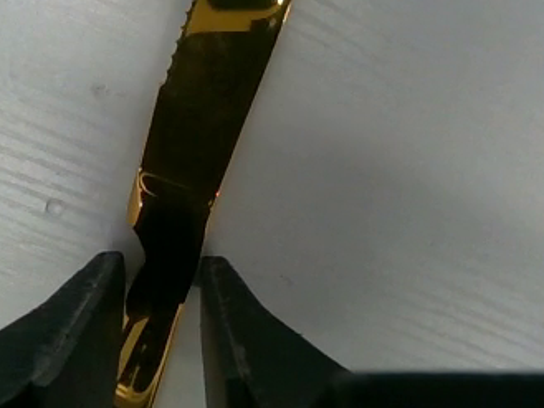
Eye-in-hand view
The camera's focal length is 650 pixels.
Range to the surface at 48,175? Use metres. 0.137 metres.
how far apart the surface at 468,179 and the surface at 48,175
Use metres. 0.092 metres.
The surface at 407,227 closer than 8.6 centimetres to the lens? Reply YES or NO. NO.
